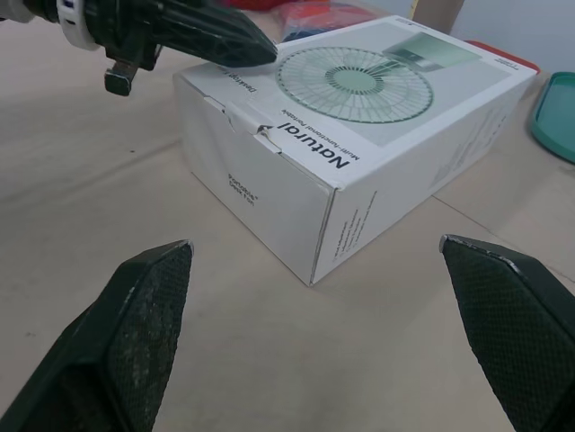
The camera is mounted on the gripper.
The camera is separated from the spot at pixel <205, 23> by 21 cm.
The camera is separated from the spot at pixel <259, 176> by 21 cm.
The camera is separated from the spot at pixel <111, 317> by 6 cm.
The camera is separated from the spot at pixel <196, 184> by 29 cm.
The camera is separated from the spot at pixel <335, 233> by 20 cm.
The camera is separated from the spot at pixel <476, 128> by 27 cm.
